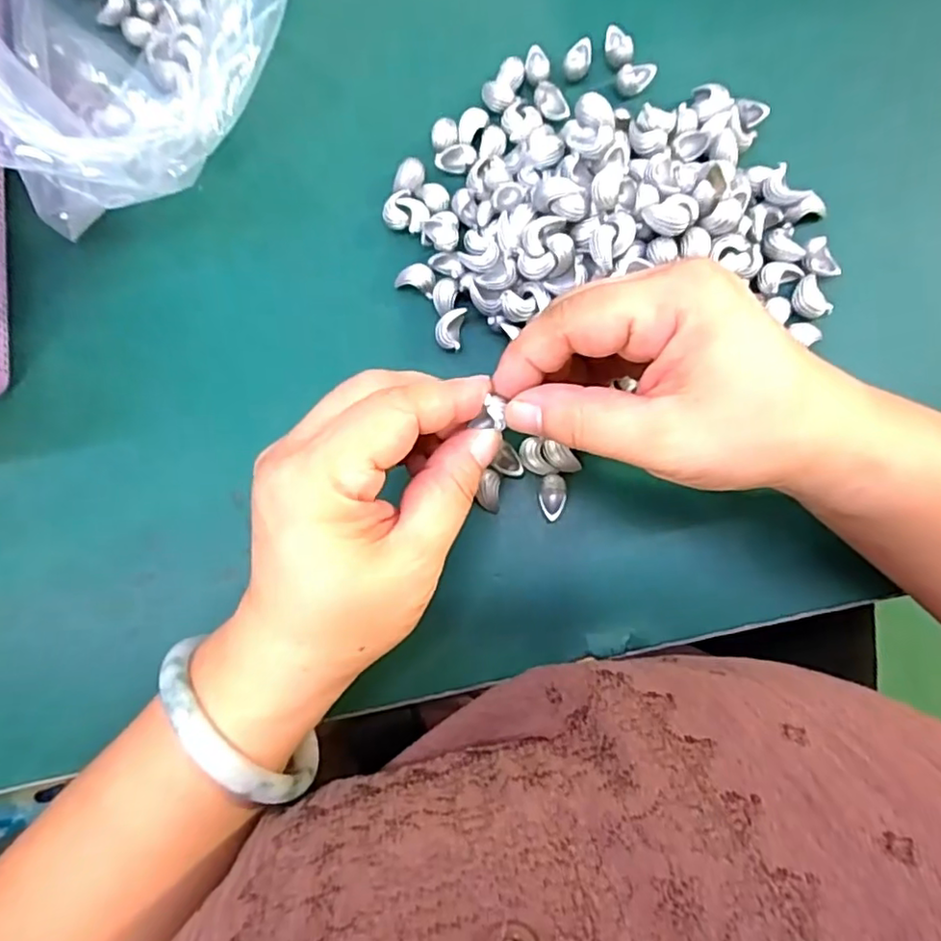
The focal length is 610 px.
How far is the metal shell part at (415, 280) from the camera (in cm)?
29.5
